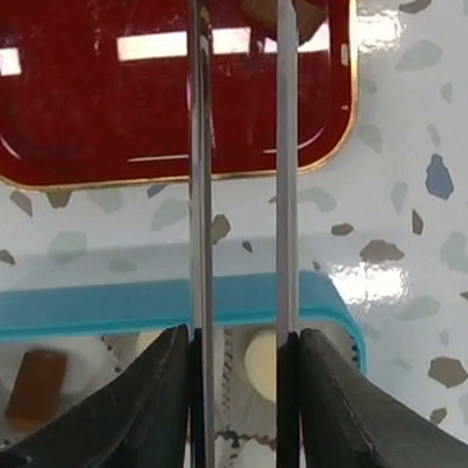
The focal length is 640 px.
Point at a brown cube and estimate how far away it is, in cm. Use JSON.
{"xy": [33, 405], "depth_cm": 28.8}
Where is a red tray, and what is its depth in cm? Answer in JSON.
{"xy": [65, 2], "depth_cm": 27.3}
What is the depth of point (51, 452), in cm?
7.7
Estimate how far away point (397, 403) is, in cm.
9.8
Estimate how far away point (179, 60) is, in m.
0.281
